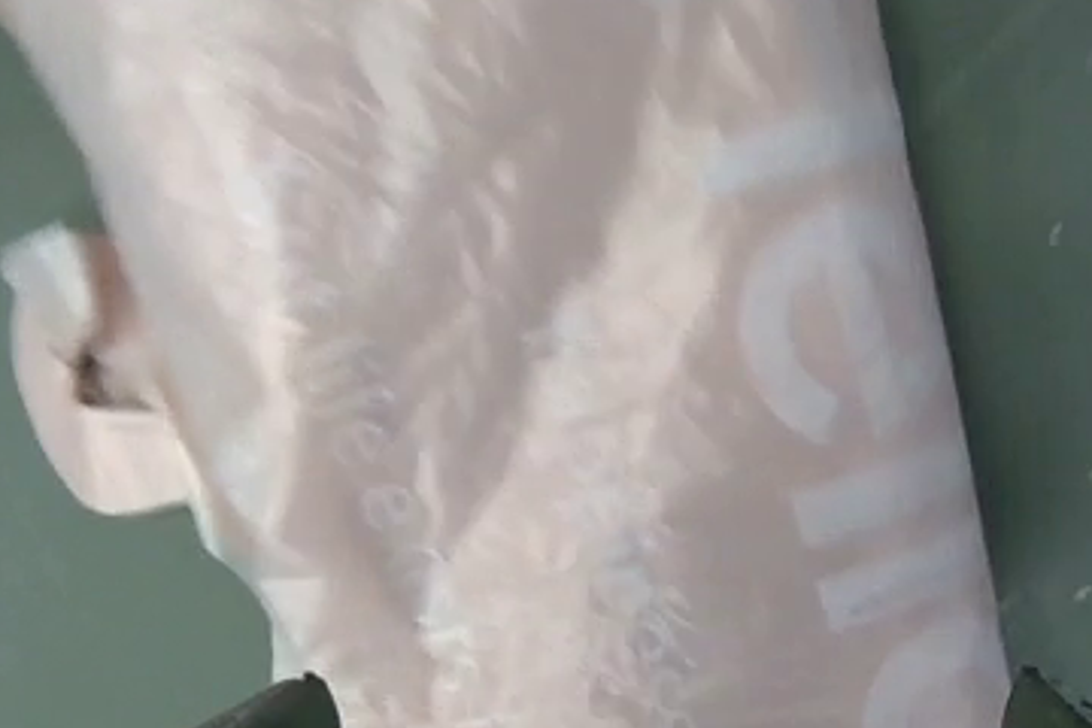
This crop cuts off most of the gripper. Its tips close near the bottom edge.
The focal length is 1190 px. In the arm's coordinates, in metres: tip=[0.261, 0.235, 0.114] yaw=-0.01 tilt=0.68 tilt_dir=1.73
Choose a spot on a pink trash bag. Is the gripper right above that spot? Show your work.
Pink trash bag: pixel (505, 301)
Going straight down, the gripper lands at: (718, 593)
Offset right in the image ~ -0.036 m
Offset up in the image ~ 0.049 m
Image right, in the arm's axes = (cos(yaw), sin(yaw)) = (cos(-0.01), sin(-0.01)) = (1.000, -0.010)
Image up, in the arm's axes = (-sin(yaw), cos(yaw)) = (0.010, 1.000)
Move = offset right * image right + offset up * image up = -0.036 * (1.000, -0.010) + 0.049 * (0.010, 1.000) = (-0.036, 0.049) m
Target = tip + move = (0.261, 0.235) + (-0.036, 0.049) = (0.225, 0.284) m
Length of the move = sqrt((-0.036)**2 + 0.049**2) = 0.061 m
Lined up (within 0.02 m)? 0.061 >= 0.02, so no
